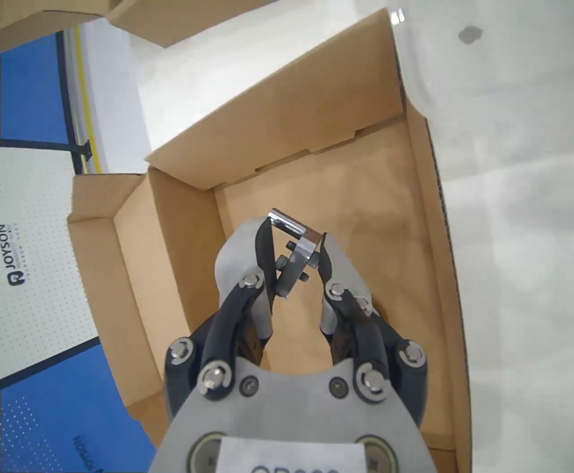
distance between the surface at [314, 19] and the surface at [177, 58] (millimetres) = 165
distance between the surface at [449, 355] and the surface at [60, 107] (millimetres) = 2606
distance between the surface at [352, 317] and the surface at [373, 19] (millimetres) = 130
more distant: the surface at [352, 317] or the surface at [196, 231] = surface at [196, 231]
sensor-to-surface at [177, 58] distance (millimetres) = 232
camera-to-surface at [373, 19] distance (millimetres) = 89
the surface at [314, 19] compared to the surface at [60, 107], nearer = surface at [314, 19]
